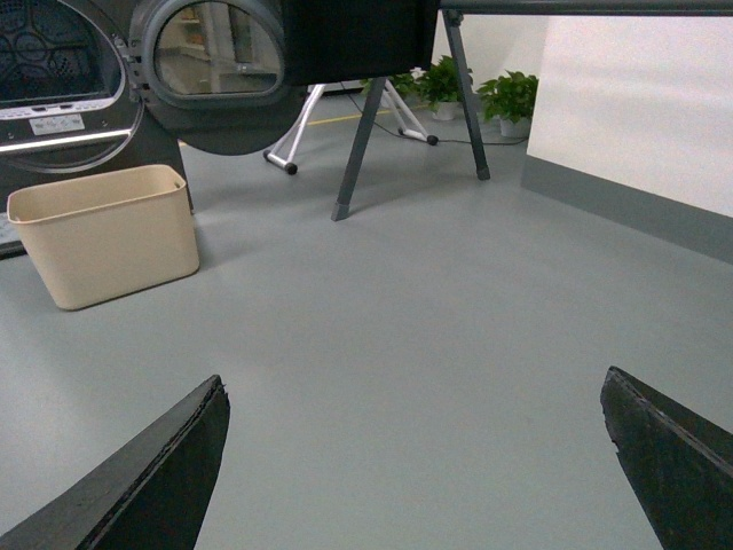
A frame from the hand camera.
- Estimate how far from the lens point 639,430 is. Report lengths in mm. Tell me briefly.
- I'd say 86 millimeters.
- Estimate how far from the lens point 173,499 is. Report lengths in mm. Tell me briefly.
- I'd say 77 millimeters.
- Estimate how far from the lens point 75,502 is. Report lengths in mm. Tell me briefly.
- I'd say 65 millimeters.
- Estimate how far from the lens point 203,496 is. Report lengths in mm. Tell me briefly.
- I'd say 88 millimeters.
